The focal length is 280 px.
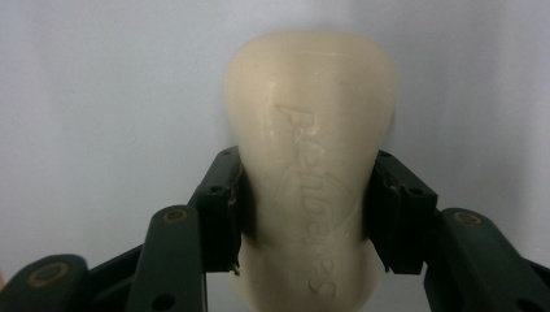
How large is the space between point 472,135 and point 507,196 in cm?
3.0

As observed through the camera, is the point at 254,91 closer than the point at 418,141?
Yes

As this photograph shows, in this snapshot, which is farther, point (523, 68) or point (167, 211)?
point (523, 68)

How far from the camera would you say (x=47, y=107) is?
0.353ft

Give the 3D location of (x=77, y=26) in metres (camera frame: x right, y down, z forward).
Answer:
(-0.071, -0.046, 0.100)

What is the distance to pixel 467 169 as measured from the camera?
0.11 metres

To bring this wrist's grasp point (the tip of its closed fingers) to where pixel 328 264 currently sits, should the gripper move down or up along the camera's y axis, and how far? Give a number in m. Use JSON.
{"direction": "down", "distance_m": 0.021}

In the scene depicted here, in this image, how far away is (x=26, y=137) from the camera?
0.363ft

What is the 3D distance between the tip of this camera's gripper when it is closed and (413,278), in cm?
6.6

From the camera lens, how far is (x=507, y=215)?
0.11 metres

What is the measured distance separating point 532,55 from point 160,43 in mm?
132

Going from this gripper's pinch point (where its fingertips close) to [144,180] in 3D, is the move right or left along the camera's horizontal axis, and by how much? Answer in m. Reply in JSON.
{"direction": "left", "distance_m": 0.061}

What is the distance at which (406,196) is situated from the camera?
66 millimetres

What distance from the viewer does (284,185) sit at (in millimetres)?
68

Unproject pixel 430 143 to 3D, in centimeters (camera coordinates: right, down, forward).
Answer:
(5.9, -0.5, 10.7)

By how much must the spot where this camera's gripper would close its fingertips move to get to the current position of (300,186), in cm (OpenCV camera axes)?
(-0.3, 0.1, -4.5)

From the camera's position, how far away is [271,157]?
68mm

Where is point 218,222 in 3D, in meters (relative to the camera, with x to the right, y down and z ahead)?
(-0.013, 0.016, 0.068)

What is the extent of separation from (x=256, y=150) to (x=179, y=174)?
0.06 m

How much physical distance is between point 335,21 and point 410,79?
0.03 metres

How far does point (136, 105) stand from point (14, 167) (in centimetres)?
5.9

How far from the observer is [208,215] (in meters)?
0.07

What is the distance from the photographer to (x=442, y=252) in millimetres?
61

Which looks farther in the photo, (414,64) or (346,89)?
(414,64)

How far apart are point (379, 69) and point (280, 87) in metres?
0.03
